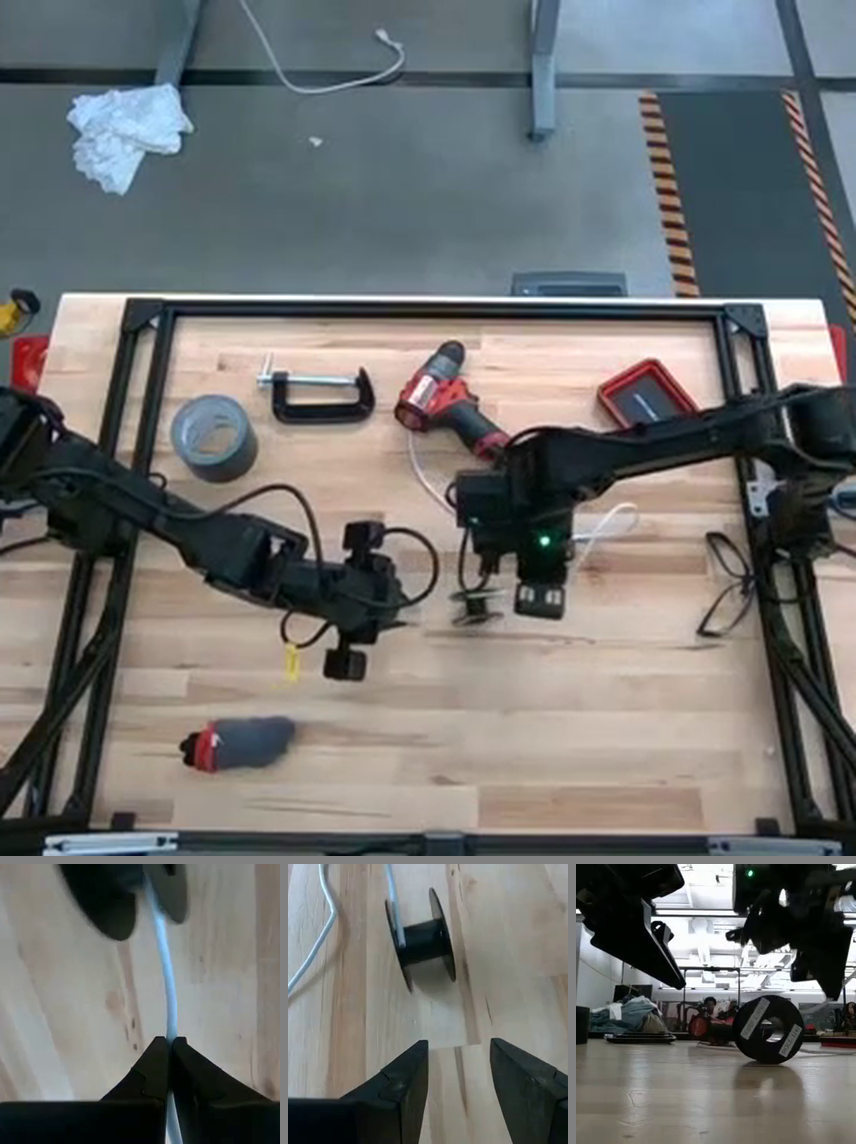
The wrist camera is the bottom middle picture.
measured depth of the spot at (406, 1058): 8.3 centimetres
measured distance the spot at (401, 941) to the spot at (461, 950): 5.9 centimetres
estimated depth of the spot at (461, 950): 21.6 centimetres
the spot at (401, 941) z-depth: 18.0 centimetres
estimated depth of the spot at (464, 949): 21.6 centimetres
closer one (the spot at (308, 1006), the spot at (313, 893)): the spot at (308, 1006)
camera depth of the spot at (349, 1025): 20.2 centimetres
